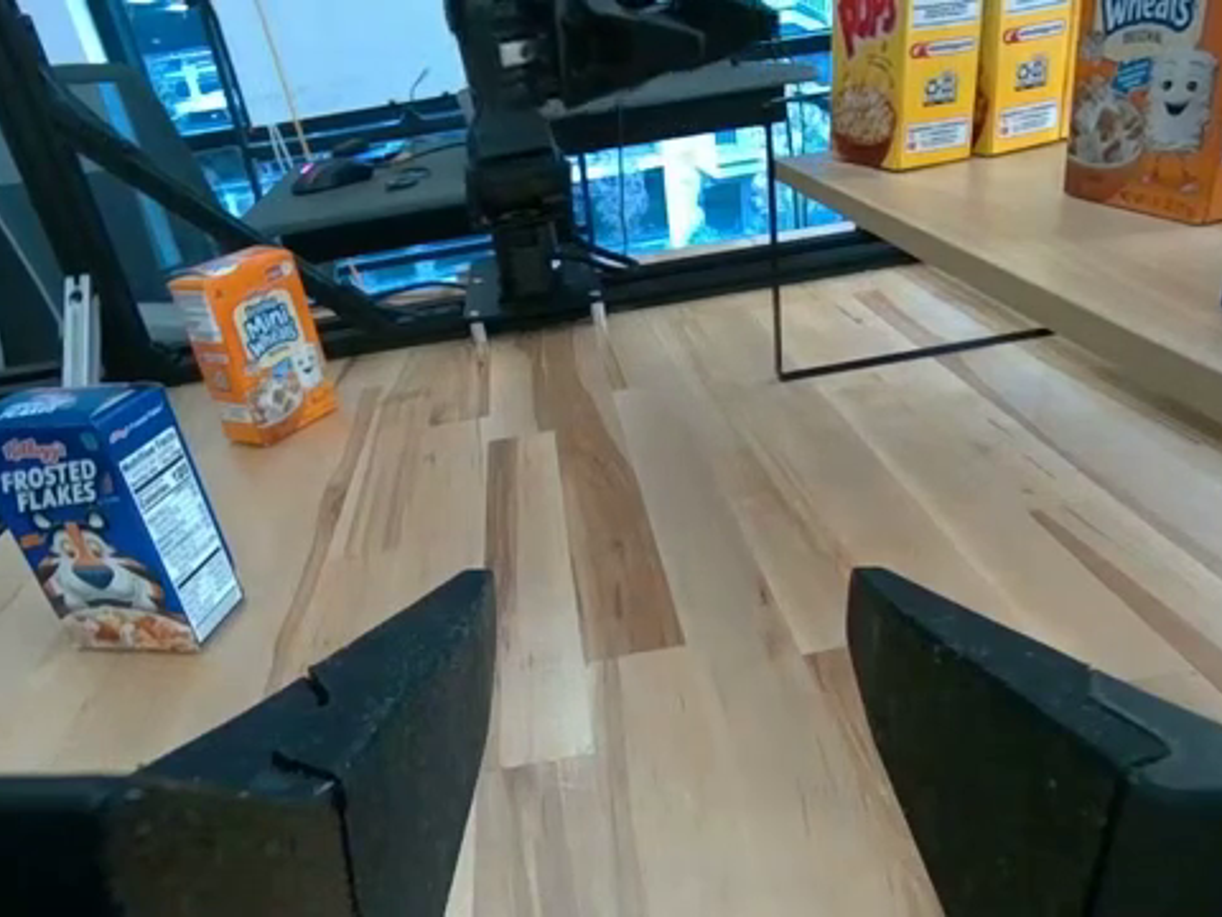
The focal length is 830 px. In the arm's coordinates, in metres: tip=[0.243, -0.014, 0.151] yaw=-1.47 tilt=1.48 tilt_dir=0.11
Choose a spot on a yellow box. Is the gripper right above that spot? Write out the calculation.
Yellow box: pixel (902, 39)
Spot straight below the gripper: below the image
Offset right in the image ≈ 0.138 m
Offset up in the image ≈ 0.353 m
Image right, in the arm's axes = (cos(yaw), sin(yaw)) = (cos(-1.47), sin(-1.47)) = (0.101, -0.995)
Image up, in the arm's axes = (-sin(yaw), cos(yaw)) = (0.995, 0.101)
Move = offset right · image right + offset up · image up = 0.138 · (0.101, -0.995) + 0.353 · (0.995, 0.101) = (0.365, -0.102) m
Target = tip + move = (0.243, -0.014) + (0.365, -0.102) = (0.608, -0.116) m
Distance to move = √(0.365² + (-0.102)²) = 0.379 m
Lined up (within 0.02 m)? 0.379 ≥ 0.02, so no
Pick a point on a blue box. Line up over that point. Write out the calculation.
Blue box: pixel (82, 459)
Spot straight below the gripper: below the image
Offset right in the image ≈ -0.240 m
Offset up in the image ≈ 0.218 m
Image right, in the arm's axes = (cos(yaw), sin(yaw)) = (cos(-1.47), sin(-1.47)) = (0.101, -0.995)
Image up, in the arm's axes = (-sin(yaw), cos(yaw)) = (0.995, 0.101)
Move = offset right · image right + offset up · image up = -0.240 · (0.101, -0.995) + 0.218 · (0.995, 0.101) = (0.193, 0.261) m
Target = tip + move = (0.243, -0.014) + (0.193, 0.261) = (0.436, 0.247) m
Distance to move = √(0.193² + 0.261²) = 0.325 m
Lined up before moving (within 0.02 m)? 0.325 ≥ 0.02, so no
